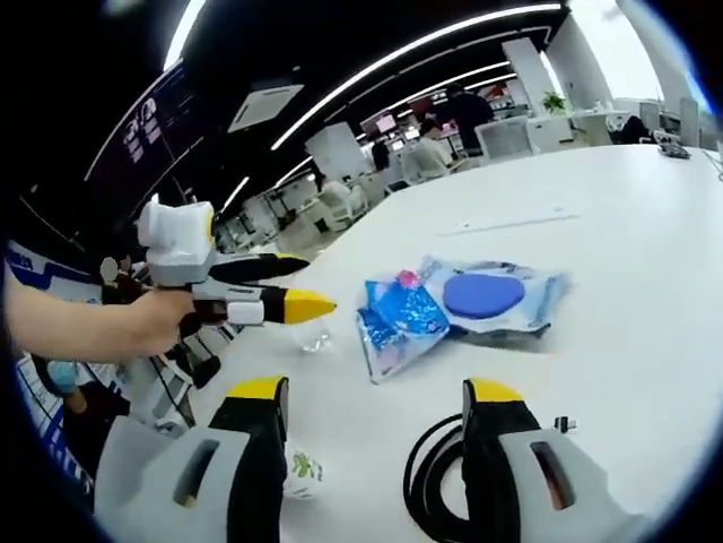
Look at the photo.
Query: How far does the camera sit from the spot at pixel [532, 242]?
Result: 12.0 in.
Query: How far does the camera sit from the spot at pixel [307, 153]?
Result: 196.8 in.
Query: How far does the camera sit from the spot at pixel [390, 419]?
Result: 7.7 in.
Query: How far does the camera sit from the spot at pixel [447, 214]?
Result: 22.2 in.
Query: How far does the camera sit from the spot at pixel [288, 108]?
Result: 134.9 in.
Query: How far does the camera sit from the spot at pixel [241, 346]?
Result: 19.5 in.
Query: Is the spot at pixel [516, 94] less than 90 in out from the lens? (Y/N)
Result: N.
